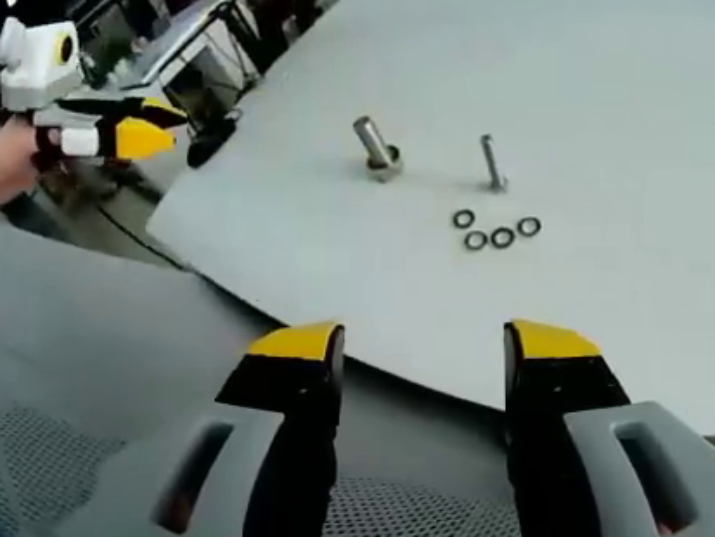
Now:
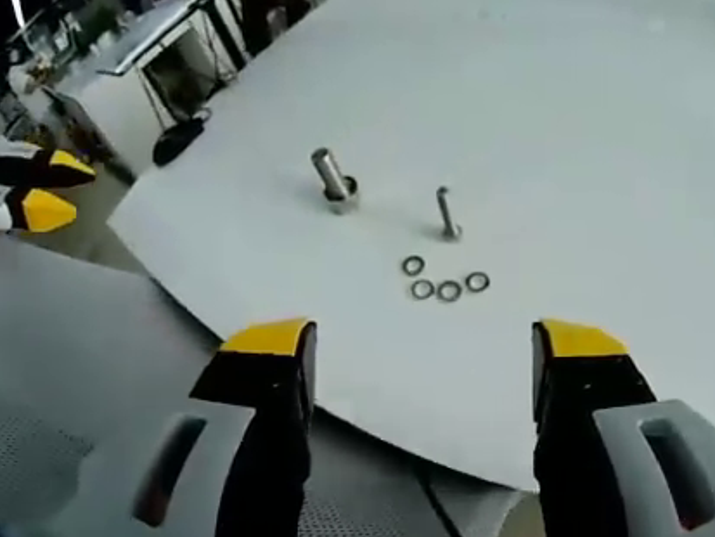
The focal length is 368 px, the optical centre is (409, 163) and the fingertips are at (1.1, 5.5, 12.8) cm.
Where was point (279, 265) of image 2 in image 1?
[327, 239]
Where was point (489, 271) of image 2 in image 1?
[539, 215]
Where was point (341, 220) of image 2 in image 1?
[386, 188]
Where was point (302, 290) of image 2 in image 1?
[352, 259]
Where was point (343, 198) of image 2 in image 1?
[386, 165]
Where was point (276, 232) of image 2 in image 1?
[321, 209]
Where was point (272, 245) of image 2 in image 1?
[319, 221]
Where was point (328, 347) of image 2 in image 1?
[383, 311]
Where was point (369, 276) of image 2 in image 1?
[419, 236]
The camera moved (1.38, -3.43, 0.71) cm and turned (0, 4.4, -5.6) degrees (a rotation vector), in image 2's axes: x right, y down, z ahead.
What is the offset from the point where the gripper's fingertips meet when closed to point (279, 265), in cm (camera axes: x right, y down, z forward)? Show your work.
In image 1: (327, 239)
Lens distortion: too large to triangulate
Estimated depth ≈ 32.2 cm
Right of the camera ≈ -12.3 cm
Down from the camera ≈ 9.7 cm
Offset = (right, down, depth) - fingertips = (-12.3, 9.7, 32.2) - (1.1, 5.5, 12.8) = (-13.4, 4.2, 19.4) cm
Between the fingers? no
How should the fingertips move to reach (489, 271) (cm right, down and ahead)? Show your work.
In image 1: (539, 215)
Lens distortion: small
Without the rotation = (539, 215) rotated by (0, -4.4, 5.6) degrees = (503, 225)
Disparity in y = 225 - 271 = -46 px
Pixels from centre = 225 - 163 = 62 px
Depth = (focal length · move down - pixels from centre · move ahead) / disparity = (368 · (-3.43) - 62 · 0.71) / (-46) = (-1262.24 - 44.02) / (-46) = -1306.26 / (-46) = 28.4 cm
Right of the camera ≈ 6.4 cm
Down from the camera ≈ 8.7 cm
Offset = (right, down, depth) - fingertips = (6.4, 8.7, 28.4) - (1.1, 5.5, 12.8) = (5.3, 3.2, 15.6) cm
Between the fingers? no
